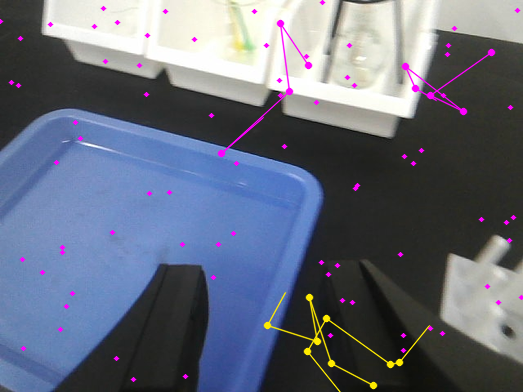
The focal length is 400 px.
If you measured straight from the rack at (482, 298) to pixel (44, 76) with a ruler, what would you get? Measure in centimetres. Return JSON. {"estimate_cm": 58.5}
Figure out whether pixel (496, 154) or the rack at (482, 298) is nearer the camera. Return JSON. {"estimate": "rack at (482, 298)"}
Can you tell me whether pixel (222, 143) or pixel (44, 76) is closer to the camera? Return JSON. {"estimate": "pixel (222, 143)"}
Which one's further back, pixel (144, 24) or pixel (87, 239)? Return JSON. {"estimate": "pixel (144, 24)"}
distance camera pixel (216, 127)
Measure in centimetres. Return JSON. {"estimate_cm": 49.1}
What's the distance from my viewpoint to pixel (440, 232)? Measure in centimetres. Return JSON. {"estimate_cm": 38.7}
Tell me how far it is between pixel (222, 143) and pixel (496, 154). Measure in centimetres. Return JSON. {"estimate_cm": 30.7}
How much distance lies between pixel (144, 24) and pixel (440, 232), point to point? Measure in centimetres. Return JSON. {"estimate_cm": 40.7}
